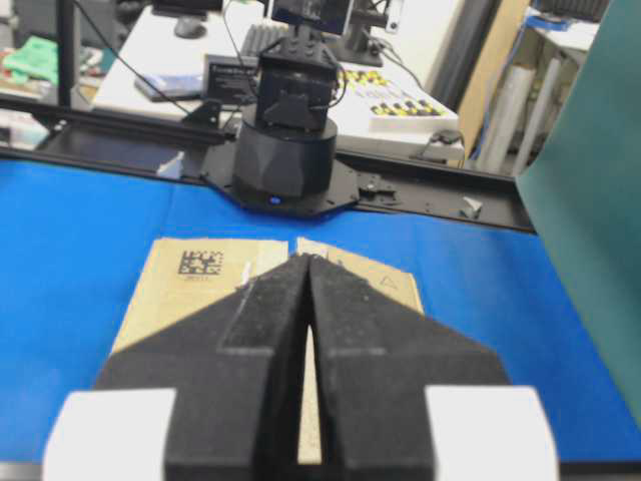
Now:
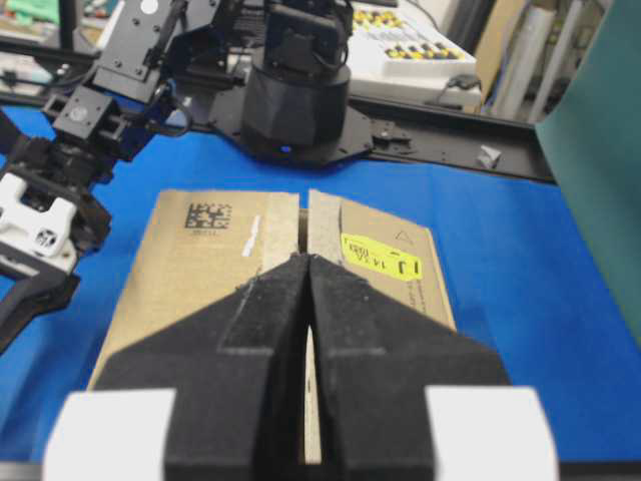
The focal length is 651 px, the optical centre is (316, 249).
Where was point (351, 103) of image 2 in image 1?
[337, 157]
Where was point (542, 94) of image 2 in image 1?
[524, 149]
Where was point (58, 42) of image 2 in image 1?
[56, 99]
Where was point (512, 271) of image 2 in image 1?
[494, 316]
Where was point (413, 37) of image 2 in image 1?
[397, 95]
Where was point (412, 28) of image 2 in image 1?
[396, 87]
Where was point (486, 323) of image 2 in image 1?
hidden
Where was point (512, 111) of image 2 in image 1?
[496, 165]
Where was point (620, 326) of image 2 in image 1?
[600, 369]
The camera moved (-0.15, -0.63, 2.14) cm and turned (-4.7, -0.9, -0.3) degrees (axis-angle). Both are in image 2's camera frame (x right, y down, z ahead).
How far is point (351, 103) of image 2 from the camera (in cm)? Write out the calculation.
In image 1: (337, 157)
Lens distortion: small
Corrected for the turn = (337, 157) rotated by (4.7, 0.9, 0.3) degrees = (348, 102)
Shift in x = 348 - 351 = -3 px, too small to triangulate
Depth by eye ~ 94.2 cm
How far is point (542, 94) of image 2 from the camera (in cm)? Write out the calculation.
In image 1: (524, 149)
Lens distortion: small
Corrected for the turn = (524, 149) rotated by (4.7, 0.9, 0.3) degrees = (539, 94)
Shift in x = 539 - 542 = -3 px, too small to triangulate
Depth by eye ~ 276.8 cm
